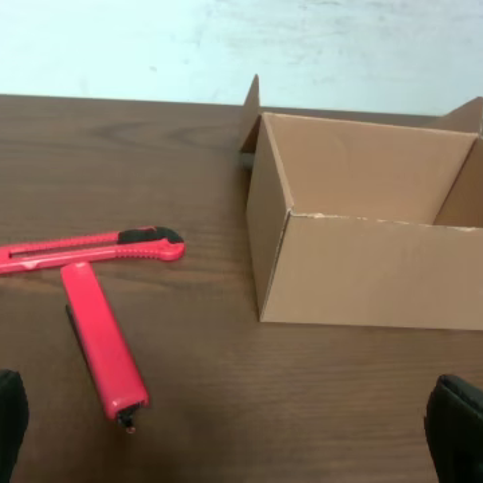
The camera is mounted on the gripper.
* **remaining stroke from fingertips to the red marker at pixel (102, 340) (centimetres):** 12
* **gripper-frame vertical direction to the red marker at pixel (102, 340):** down
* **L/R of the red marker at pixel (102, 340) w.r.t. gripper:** left
